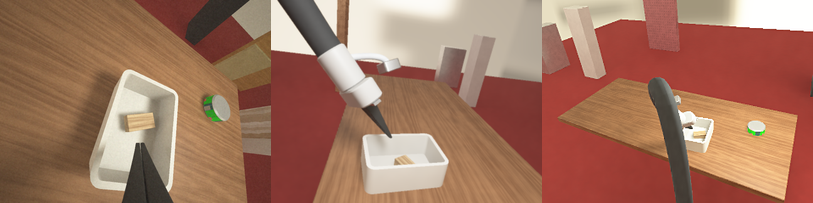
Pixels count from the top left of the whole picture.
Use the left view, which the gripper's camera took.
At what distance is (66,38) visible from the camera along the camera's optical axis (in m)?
0.22

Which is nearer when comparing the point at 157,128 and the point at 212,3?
the point at 157,128

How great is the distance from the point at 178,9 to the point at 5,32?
255.8 centimetres

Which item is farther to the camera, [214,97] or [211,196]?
[214,97]

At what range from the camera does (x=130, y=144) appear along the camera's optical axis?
209 millimetres

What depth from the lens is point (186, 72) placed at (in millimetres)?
354

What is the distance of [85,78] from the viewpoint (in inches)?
8.33

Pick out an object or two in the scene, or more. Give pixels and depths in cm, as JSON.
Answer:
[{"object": "bin", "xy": [123, 143], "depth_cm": 20.5}, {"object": "can", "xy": [217, 108], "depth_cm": 30.9}, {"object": "block", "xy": [138, 122], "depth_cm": 20.6}]

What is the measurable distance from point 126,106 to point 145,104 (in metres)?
0.05

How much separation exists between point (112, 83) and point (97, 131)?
10.5cm

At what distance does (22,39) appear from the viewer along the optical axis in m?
0.18

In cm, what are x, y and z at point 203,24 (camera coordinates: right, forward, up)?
(97.7, 150.3, 110.5)

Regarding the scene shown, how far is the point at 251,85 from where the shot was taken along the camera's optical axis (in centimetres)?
185.0

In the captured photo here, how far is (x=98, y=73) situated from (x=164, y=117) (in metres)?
0.17

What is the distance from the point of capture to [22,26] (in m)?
0.19

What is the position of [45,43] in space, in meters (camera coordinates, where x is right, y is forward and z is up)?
(-0.172, 0.199, 0.111)

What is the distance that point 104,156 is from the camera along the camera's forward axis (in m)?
0.18
